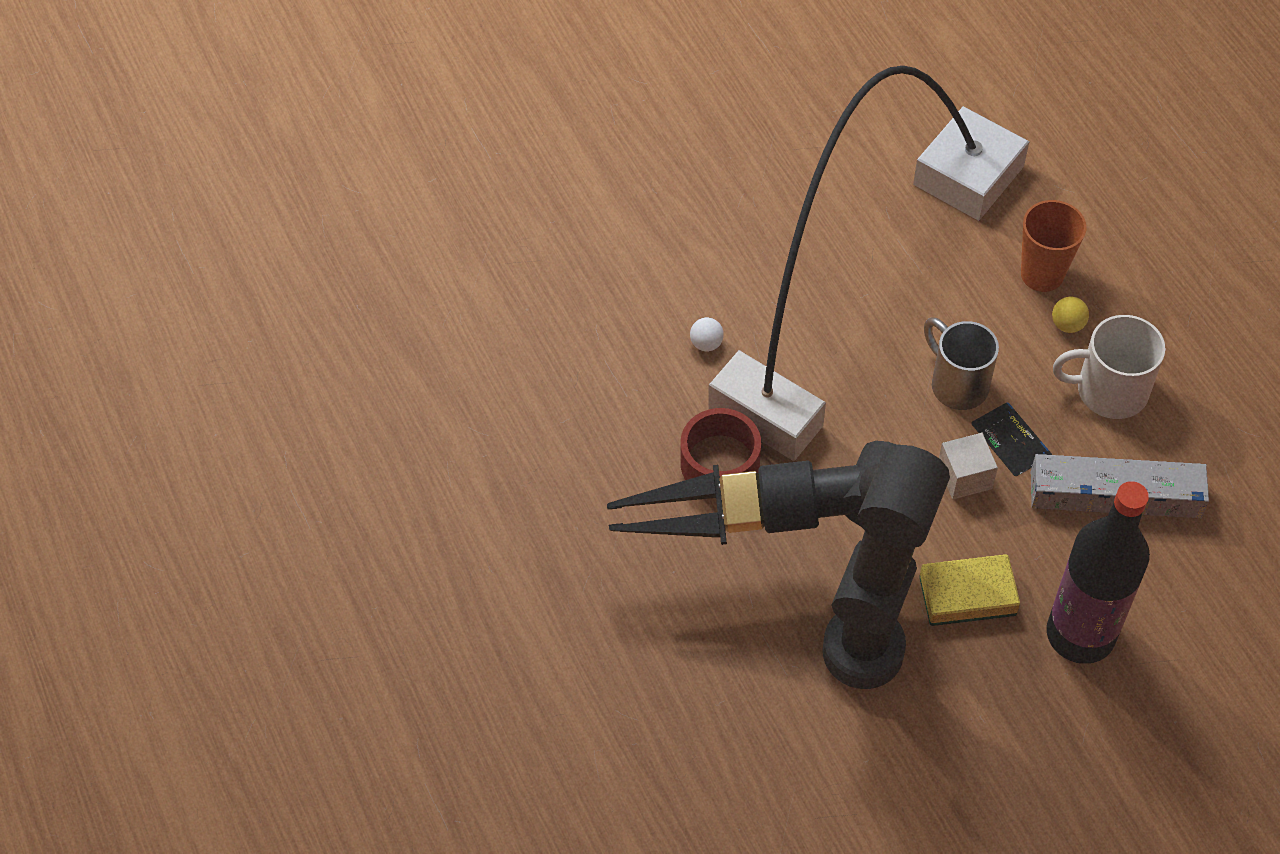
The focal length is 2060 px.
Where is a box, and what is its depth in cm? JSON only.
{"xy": [1104, 478], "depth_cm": 230.1}
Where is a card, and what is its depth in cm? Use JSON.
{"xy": [1010, 438], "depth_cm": 237.6}
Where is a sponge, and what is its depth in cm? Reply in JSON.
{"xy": [969, 590], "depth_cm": 224.4}
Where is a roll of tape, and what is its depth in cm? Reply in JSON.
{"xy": [719, 427], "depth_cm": 237.1}
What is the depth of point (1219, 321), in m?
2.458
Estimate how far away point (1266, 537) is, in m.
2.304
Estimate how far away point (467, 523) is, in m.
2.331
